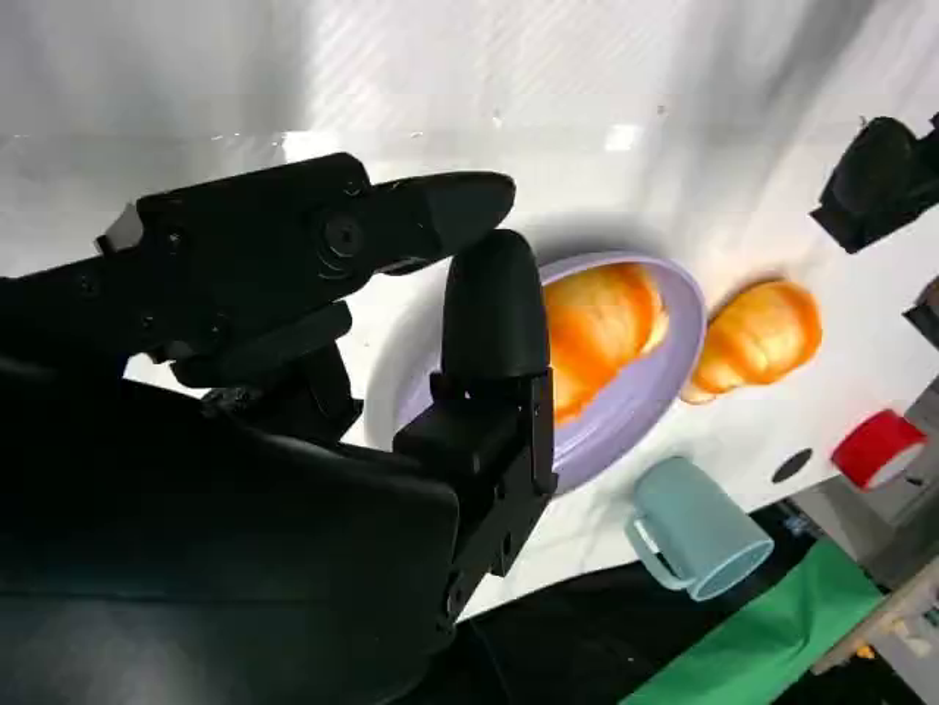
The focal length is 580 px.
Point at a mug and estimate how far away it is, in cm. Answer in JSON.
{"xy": [702, 530], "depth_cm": 44.1}
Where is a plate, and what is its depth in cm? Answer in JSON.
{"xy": [646, 397], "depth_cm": 37.2}
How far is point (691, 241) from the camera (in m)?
0.32
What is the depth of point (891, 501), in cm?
200.4
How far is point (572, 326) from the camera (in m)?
0.26
